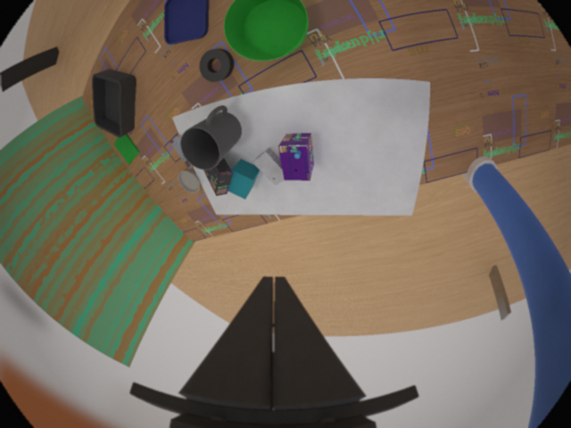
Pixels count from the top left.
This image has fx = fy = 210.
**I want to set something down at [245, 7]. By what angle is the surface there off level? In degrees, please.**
82°

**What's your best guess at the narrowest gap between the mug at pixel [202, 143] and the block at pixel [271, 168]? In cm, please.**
5.7cm

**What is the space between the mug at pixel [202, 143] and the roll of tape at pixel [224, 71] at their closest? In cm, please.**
5.5cm

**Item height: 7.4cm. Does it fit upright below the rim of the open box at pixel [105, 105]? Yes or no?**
no

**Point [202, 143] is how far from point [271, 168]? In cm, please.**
16.9cm

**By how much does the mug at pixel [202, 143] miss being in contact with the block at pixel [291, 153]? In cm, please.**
9.8cm

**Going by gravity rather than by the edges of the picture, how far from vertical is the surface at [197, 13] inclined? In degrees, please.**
90°

